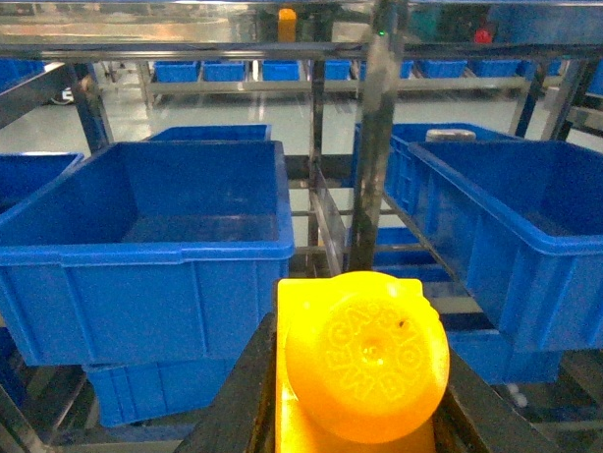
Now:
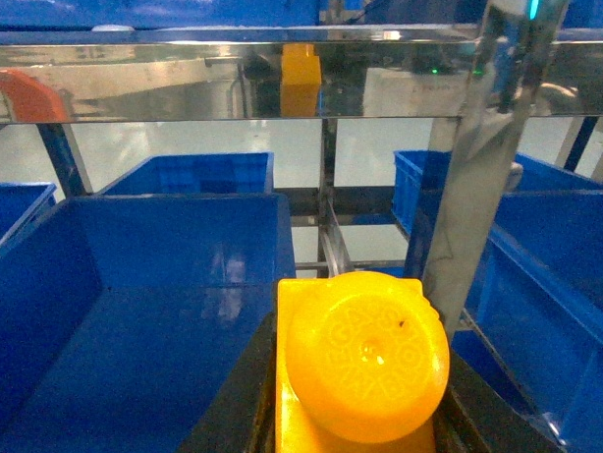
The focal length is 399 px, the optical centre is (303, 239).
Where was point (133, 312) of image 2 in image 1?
[162, 230]
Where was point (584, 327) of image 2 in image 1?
[475, 203]
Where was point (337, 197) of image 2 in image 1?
[324, 162]
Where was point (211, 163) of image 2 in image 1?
[218, 133]
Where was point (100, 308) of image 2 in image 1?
[136, 227]
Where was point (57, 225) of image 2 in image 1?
[108, 158]
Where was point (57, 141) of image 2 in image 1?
[90, 111]
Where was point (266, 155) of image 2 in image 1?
[265, 126]
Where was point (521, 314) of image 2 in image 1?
[449, 216]
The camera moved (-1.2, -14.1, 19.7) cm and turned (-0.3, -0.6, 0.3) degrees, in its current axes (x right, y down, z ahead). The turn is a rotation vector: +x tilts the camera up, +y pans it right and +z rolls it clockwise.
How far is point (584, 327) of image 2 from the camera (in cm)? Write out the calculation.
In image 1: (475, 203)
Lens distortion: small
With the camera's turn undone = (475, 203) rotated by (0.3, 0.6, -0.3) degrees = (480, 200)
Shift in y = 200 - 327 = -127 px
Pixels from centre = 200 - 239 = -39 px
Depth = (focal length × move down - pixels from centre × move ahead) / shift = (399 × (-14.1) - (-39) × 19.7) / (-127) = (-5625.9 - (-768.3)) / (-127) = -4857.6 / (-127) = 38.2 cm
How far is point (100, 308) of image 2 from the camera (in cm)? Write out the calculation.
In image 1: (136, 227)
Lens distortion: small
With the camera's turn undone = (136, 227) rotated by (0.3, 0.6, -0.3) degrees = (141, 226)
Shift in y = 226 - 308 = -82 px
Pixels from centre = 226 - 239 = -13 px
Depth = (focal length × move down - pixels from centre × move ahead) / shift = (399 × (-14.1) - (-13) × 19.7) / (-82) = (-5625.9 - (-256.1)) / (-82) = -5369.8 / (-82) = 65.5 cm
